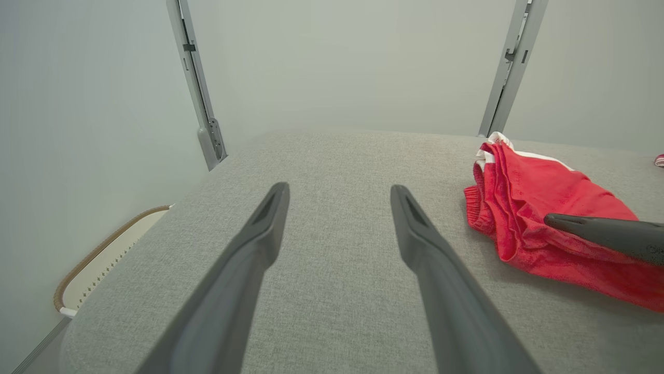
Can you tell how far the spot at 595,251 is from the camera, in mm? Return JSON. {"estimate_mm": 197}
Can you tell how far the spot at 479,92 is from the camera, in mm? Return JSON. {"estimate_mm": 775}
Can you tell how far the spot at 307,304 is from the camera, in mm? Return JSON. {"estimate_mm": 221}
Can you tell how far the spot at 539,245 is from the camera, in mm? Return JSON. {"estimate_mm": 211}
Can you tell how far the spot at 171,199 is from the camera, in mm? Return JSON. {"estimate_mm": 749}
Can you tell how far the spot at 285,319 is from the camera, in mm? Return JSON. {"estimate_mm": 213}
